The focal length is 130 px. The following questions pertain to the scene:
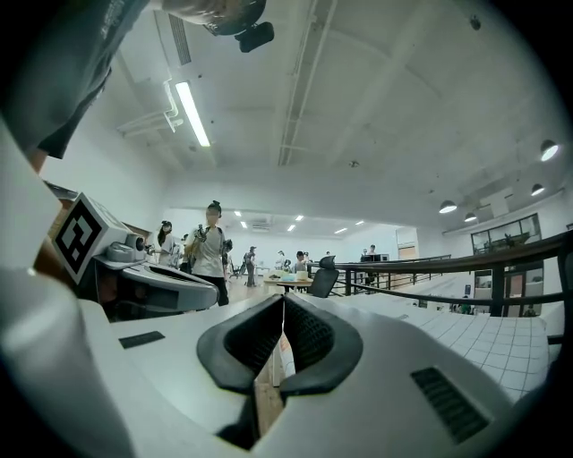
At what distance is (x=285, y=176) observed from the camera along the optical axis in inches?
126.04

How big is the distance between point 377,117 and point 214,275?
369.7cm

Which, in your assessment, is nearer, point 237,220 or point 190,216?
point 190,216

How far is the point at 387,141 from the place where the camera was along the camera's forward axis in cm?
225.0

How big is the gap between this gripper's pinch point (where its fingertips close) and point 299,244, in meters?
4.732

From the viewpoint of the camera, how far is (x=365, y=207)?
3296mm

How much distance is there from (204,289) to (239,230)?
4.906 m

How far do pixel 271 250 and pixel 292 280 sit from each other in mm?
2908

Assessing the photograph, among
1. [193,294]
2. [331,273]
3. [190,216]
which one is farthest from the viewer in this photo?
[190,216]

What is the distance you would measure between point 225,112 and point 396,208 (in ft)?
15.754

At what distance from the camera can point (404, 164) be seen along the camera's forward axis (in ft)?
9.038

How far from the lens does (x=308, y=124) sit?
222.4cm

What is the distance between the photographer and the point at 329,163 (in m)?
3.117

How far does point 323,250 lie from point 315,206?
218.1cm

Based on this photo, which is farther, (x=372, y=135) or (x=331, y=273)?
(x=372, y=135)

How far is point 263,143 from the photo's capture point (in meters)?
2.617

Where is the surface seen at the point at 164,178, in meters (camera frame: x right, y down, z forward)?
(-3.065, -1.216, 2.626)

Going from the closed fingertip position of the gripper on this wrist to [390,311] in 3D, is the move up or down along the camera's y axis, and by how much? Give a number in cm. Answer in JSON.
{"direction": "down", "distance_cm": 41.7}

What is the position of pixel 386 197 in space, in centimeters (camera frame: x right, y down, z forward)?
(288.2, -84.6, 333.6)

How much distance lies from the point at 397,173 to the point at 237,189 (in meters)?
4.444

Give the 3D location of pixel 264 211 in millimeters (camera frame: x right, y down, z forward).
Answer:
(-496, -349, 3092)

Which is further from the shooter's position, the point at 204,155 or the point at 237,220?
the point at 237,220

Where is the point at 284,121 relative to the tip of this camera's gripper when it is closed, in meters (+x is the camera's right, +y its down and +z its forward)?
(-0.024, -1.893, 1.907)

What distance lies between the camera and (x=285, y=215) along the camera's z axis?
3.169 metres

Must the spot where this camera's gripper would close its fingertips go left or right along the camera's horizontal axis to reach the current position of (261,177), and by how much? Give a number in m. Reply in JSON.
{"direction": "left", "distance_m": 0.579}

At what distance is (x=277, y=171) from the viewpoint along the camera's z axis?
125.90 inches

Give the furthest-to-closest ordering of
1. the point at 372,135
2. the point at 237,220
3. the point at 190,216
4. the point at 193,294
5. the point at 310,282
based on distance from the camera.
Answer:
1. the point at 237,220
2. the point at 190,216
3. the point at 372,135
4. the point at 310,282
5. the point at 193,294
